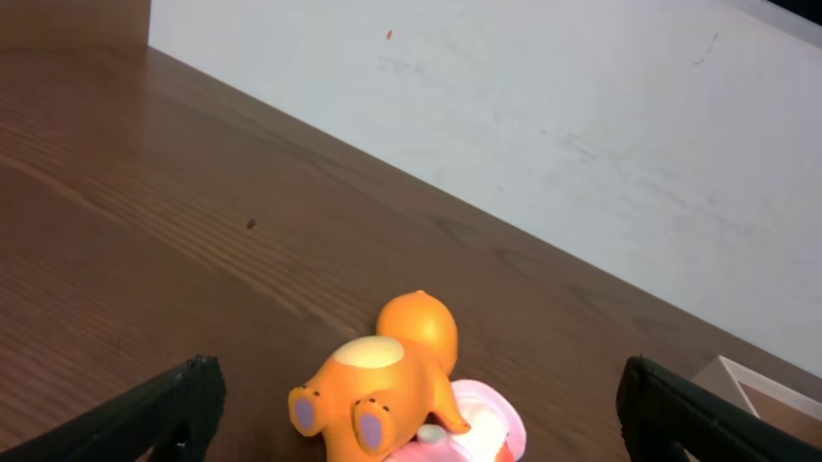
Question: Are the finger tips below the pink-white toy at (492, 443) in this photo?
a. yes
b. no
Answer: b

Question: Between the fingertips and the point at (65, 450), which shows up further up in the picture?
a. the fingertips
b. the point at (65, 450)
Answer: a

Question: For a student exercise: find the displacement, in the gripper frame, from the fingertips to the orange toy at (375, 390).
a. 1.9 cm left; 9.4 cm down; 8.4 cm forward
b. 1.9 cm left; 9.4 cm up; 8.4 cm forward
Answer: a

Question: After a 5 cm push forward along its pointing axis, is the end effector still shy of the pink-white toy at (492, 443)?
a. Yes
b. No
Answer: a

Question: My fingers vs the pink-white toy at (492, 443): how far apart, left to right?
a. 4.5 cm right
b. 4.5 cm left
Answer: a

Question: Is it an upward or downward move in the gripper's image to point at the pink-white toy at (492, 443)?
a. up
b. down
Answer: b

